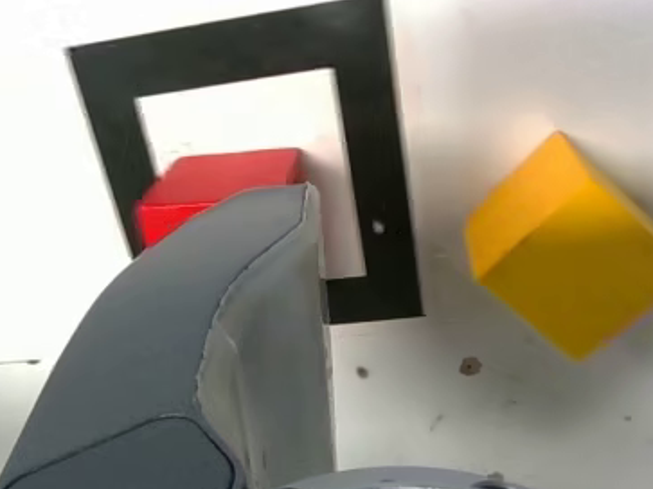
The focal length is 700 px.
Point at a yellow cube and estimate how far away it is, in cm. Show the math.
Location: (560, 247)
Endpoints: (499, 185), (634, 320)
Size in the image = sqrt((634 - 499)^2 + (320 - 185)^2) = 191 px
Real size: about 5.4 cm
Depth = focal length * real size / size in the image = 700 * 5.4 / 191 = 19.8 cm
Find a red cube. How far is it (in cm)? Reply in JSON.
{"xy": [200, 180], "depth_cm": 20.3}
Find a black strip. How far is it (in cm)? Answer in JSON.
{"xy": [340, 36], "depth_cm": 20.3}
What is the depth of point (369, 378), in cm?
25.6
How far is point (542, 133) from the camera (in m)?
0.210
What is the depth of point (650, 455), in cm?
25.9
